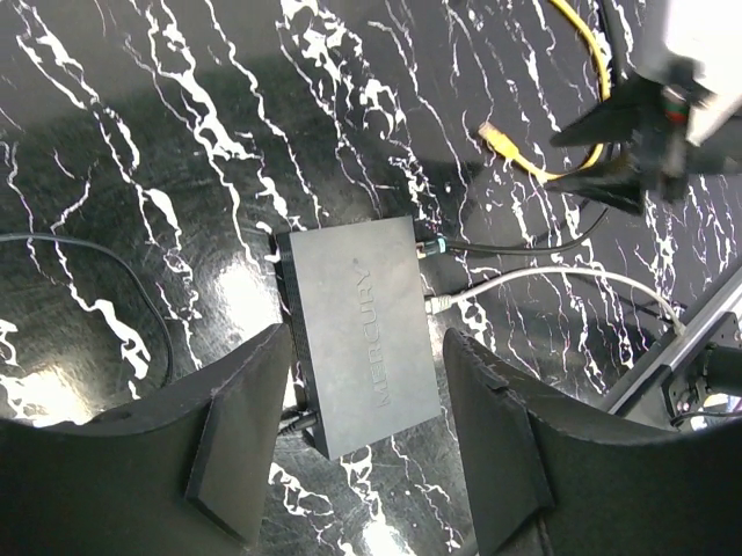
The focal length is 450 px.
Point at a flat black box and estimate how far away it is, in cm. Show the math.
Location: (359, 336)
Edges: (341, 226), (373, 442)
Size in the image = sqrt((373 - 341)**2 + (442 - 226)**2) = 218 px
True size ~ 15.6 cm
Depth = focal length * true size / size in the image = 450 * 15.6 / 218 = 32.2 cm
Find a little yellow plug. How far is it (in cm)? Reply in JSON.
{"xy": [496, 137], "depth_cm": 41.1}
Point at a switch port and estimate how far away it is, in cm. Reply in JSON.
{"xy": [420, 272], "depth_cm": 37.6}
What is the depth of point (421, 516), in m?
0.379
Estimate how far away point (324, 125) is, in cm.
33.2
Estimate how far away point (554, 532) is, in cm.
6.7
